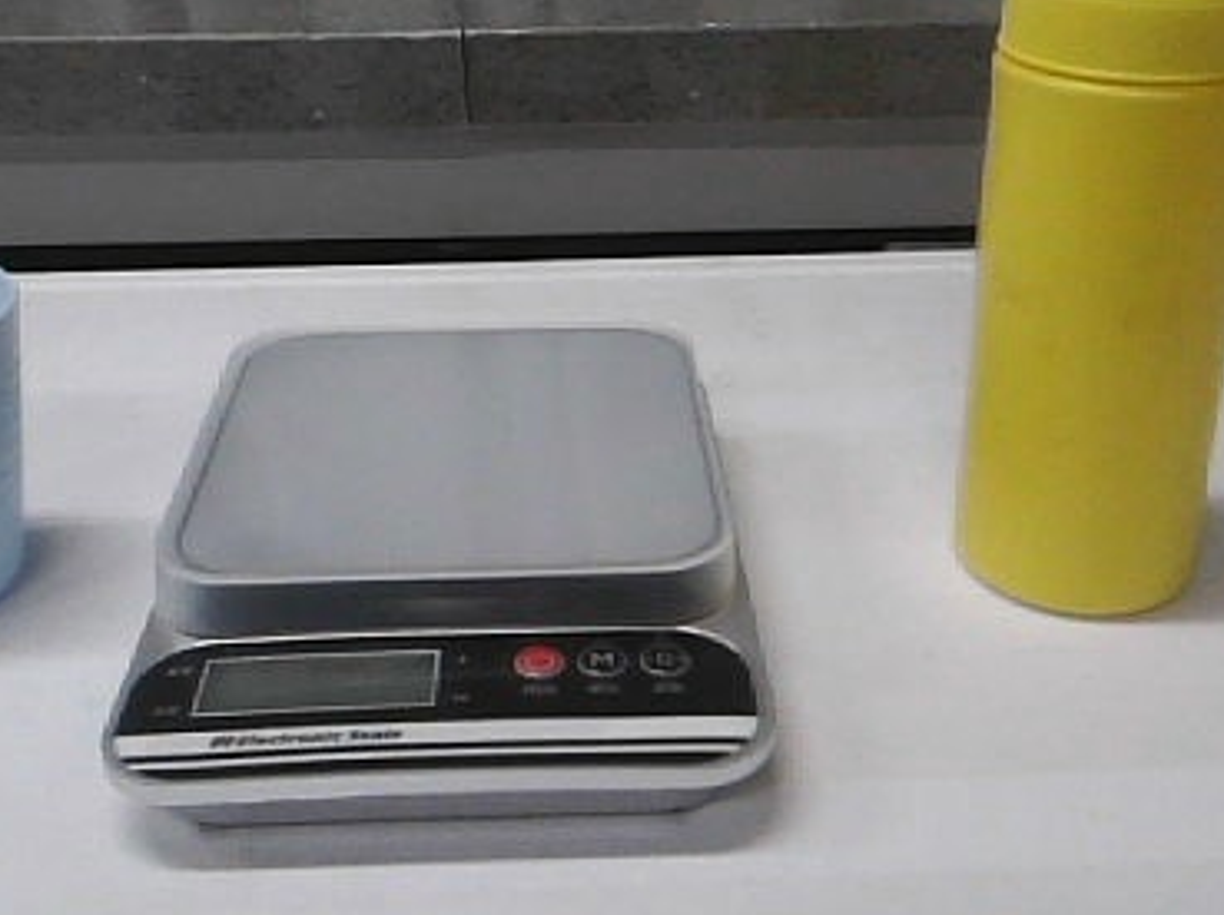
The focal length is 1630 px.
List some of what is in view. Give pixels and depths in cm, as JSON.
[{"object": "yellow squeeze bottle", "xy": [1136, 58], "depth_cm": 36.9}, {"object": "silver electronic kitchen scale", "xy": [343, 634], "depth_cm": 38.5}]
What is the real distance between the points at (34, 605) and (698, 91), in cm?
32.6
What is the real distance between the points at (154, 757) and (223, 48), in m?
0.349
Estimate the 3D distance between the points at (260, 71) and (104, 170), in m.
0.083
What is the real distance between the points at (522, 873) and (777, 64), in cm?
37.8
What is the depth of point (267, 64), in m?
0.628
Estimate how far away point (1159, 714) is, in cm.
39.1
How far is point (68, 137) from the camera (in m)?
0.644
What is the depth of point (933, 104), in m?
0.639
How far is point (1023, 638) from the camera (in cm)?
41.9
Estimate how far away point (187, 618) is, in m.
0.388
